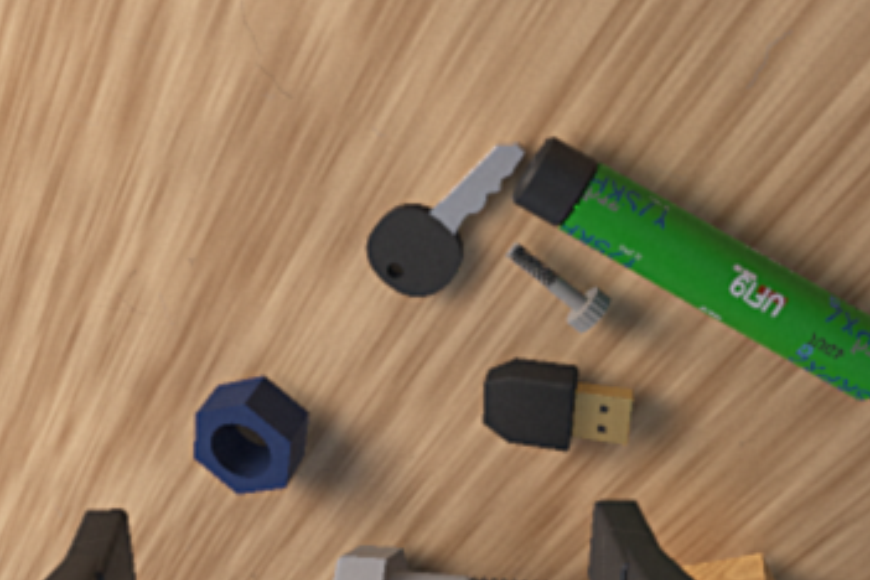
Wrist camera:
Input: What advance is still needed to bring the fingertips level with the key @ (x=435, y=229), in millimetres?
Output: about 61 mm
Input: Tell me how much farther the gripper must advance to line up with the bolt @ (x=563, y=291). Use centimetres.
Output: about 5.1 cm
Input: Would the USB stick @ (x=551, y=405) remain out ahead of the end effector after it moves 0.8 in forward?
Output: yes
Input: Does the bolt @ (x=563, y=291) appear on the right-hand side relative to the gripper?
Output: yes
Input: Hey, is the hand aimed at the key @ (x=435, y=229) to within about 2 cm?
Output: no
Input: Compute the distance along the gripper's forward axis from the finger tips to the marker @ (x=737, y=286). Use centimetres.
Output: about 3.2 cm
